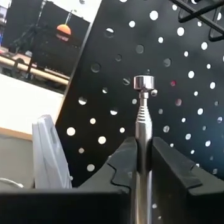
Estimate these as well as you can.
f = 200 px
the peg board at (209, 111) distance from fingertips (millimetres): 102
